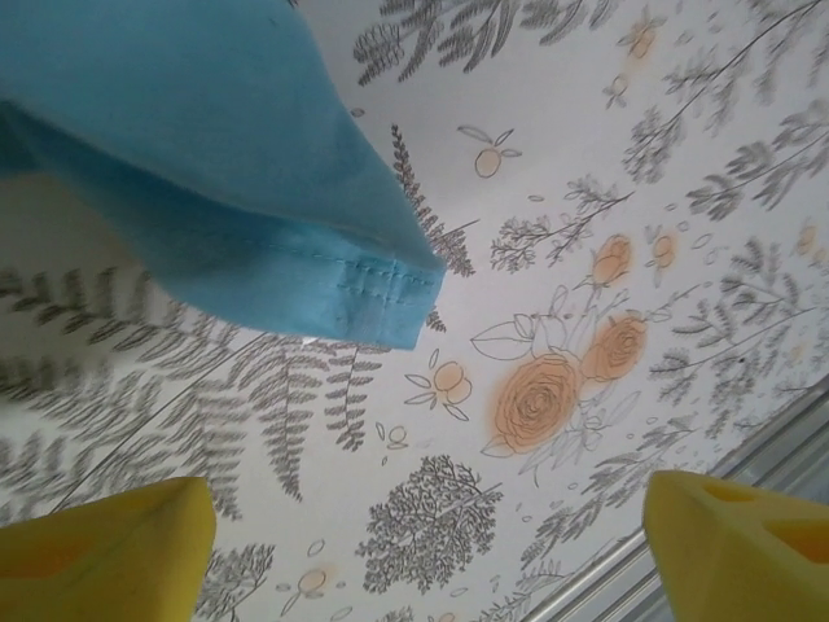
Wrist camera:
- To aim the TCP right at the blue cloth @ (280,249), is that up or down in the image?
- up
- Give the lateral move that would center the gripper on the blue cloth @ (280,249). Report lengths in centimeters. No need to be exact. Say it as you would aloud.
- left three centimetres
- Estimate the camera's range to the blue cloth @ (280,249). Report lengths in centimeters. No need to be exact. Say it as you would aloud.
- twelve centimetres
